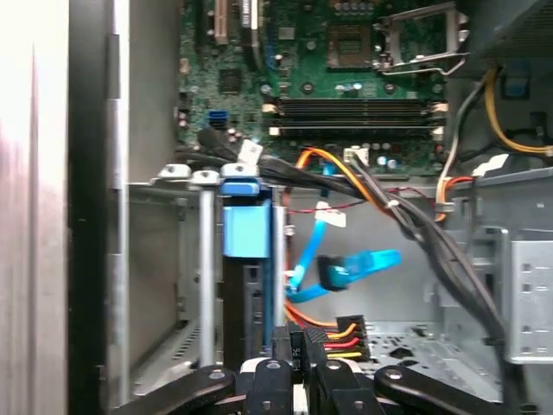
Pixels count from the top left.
### Now find how far point x=227, y=353 is from point x=287, y=378. Use metres.
About 0.083 m apart.

### Find the distance between point x=316, y=303 and point x=30, y=360. Use metres.
They're about 0.293 m apart.

### hey which is further back, point x=287, y=378 or point x=316, y=303
It would be point x=316, y=303.

### How long would a straight line from point x=506, y=271 to point x=377, y=107 be, in metres?
Looks like 0.183 m.

